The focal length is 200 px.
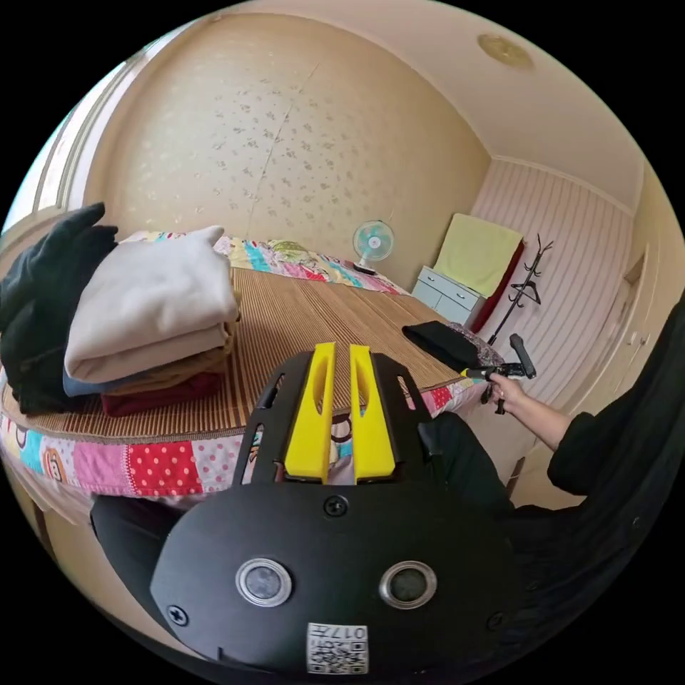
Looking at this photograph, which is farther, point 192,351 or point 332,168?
point 332,168

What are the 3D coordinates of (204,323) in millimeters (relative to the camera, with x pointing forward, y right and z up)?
(313, -257, 47)

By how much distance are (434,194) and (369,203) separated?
1.261 metres

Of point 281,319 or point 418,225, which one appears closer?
point 281,319

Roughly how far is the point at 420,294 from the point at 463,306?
2.706 feet

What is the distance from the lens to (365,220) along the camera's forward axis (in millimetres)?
2424

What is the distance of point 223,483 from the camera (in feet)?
1.014

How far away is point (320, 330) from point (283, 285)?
497mm

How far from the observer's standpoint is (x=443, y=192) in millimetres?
2505

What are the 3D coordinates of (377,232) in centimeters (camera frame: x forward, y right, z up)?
(215.9, 37.0, 139.3)

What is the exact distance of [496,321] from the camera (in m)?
2.866

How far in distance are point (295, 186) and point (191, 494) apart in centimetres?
263.6

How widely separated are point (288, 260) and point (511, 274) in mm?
3356

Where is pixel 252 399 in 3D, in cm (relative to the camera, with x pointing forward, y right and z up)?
(47.1, -23.8, -12.8)

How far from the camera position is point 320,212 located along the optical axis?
2126mm

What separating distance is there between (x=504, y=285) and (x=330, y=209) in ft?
9.574

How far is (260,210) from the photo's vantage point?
1.828 metres

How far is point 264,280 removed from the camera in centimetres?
110.2

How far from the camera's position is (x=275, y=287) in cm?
107.8

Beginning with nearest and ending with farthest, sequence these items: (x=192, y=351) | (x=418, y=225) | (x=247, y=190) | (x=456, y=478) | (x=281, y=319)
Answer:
(x=192, y=351) → (x=456, y=478) → (x=281, y=319) → (x=247, y=190) → (x=418, y=225)

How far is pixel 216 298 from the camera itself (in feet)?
1.064

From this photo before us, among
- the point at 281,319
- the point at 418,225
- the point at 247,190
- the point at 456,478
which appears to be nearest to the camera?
the point at 456,478

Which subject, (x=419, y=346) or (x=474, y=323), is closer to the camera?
(x=419, y=346)
